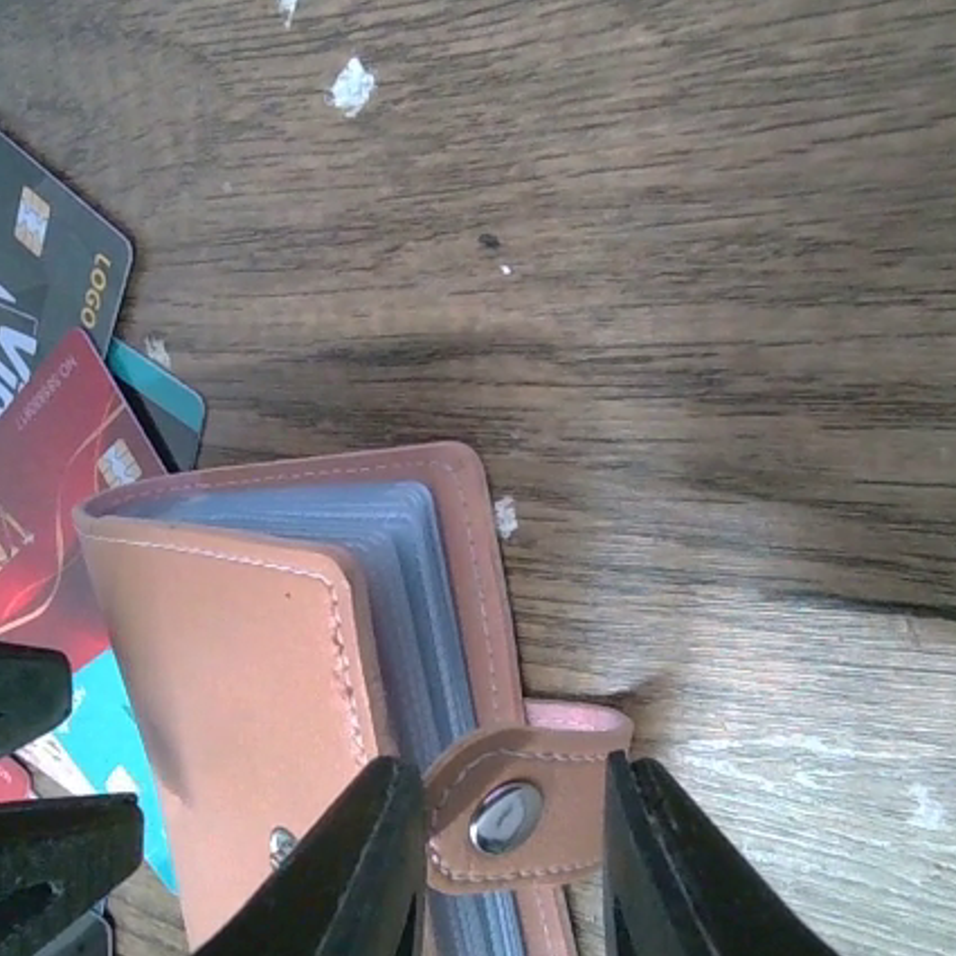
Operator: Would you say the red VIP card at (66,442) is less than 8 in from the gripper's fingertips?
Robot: yes
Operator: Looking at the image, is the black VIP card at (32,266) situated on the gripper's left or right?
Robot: left
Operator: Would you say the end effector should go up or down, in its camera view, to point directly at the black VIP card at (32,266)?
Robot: up
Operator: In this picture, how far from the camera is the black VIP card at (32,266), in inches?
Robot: 6.7
